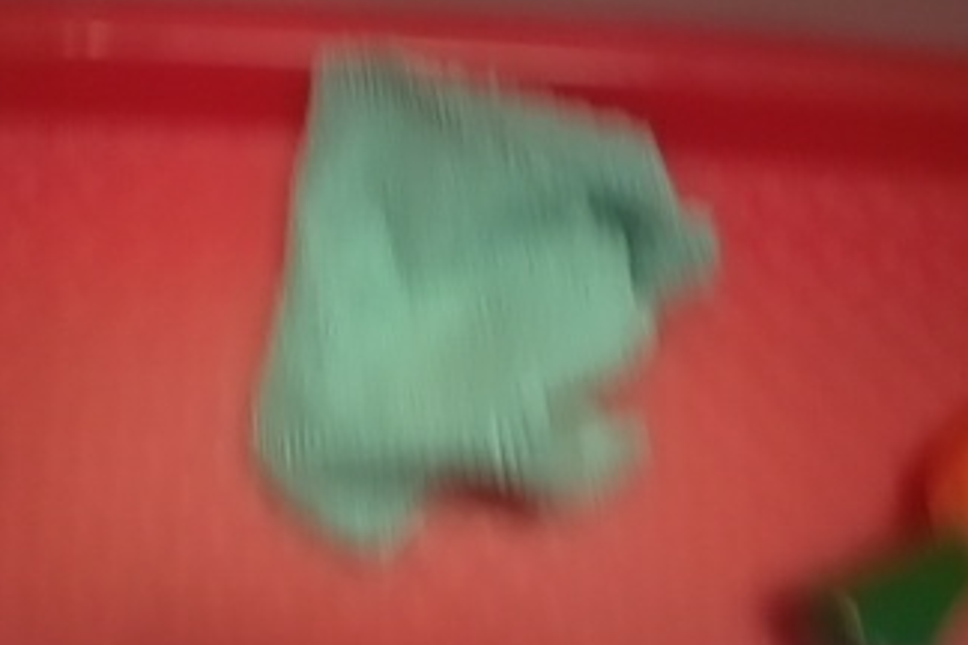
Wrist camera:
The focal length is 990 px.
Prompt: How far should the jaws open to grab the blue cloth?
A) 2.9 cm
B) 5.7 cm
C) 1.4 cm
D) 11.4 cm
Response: B

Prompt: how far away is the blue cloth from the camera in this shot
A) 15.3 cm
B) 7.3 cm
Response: A

